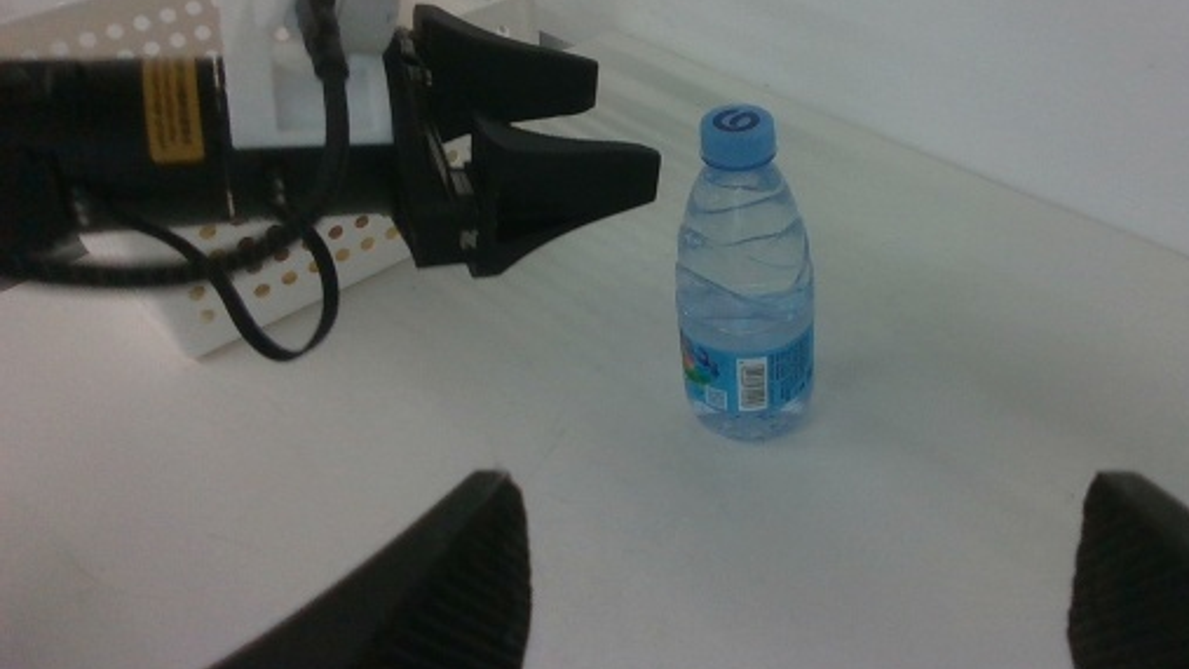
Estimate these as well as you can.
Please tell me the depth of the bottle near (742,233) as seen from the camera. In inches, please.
17.3 in

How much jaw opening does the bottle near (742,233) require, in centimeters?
6.0 cm

